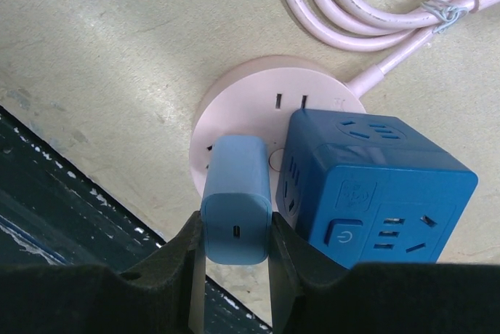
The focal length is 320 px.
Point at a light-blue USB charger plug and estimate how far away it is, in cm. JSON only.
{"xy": [235, 207], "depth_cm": 12.1}
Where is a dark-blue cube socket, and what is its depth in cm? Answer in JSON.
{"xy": [374, 188], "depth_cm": 11.1}
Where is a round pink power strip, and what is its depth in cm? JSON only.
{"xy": [276, 84], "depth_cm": 15.2}
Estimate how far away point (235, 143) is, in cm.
14.9
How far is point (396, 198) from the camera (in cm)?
11.3
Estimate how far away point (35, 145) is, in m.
0.187
